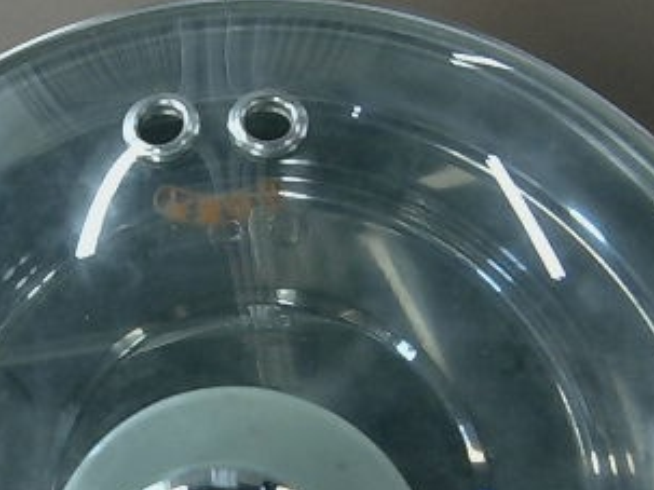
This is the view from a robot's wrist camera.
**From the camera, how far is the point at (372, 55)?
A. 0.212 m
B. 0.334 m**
A.

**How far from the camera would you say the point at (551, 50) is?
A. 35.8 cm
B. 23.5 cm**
A.

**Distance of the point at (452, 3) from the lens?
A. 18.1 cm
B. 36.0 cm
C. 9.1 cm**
B.

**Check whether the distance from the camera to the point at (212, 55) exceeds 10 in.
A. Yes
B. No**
B.

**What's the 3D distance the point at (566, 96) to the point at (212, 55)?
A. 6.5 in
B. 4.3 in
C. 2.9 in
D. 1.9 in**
C.

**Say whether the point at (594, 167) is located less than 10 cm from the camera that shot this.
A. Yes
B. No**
B.

